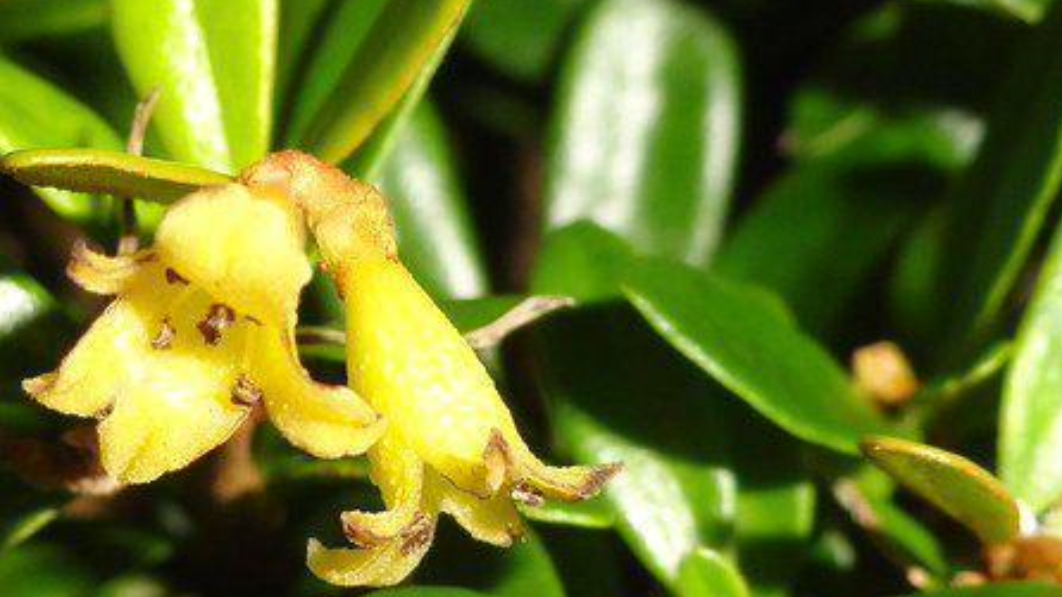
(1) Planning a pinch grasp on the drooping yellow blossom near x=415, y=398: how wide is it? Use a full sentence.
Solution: Side to side, the width of the drooping yellow blossom near x=415, y=398 is about 0.9 centimetres.
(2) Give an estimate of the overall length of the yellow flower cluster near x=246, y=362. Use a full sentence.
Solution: Measured along its longest side, the yellow flower cluster near x=246, y=362 is about 2.1 centimetres.
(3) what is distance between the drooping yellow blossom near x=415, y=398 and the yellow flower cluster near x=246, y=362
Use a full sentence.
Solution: Measured point to point, the drooping yellow blossom near x=415, y=398 and the yellow flower cluster near x=246, y=362 are 0.7 centimetres apart.
